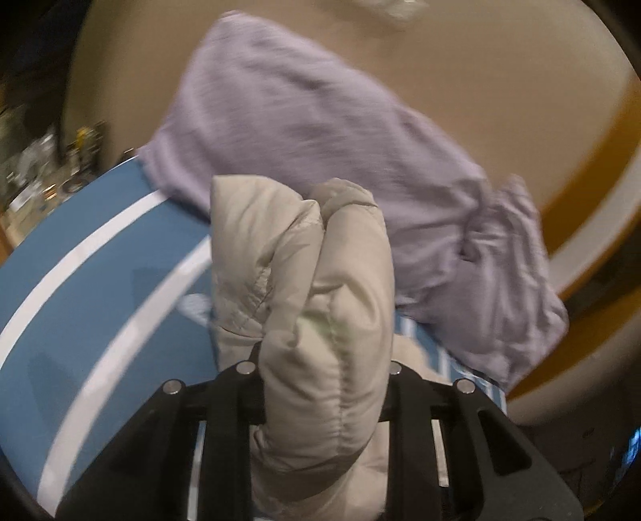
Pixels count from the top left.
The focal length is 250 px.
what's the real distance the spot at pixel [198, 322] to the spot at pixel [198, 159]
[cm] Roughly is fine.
24cm
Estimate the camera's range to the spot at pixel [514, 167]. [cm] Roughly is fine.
38cm
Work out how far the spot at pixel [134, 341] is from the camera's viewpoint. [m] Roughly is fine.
0.20m
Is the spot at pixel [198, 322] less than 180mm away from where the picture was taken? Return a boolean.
False
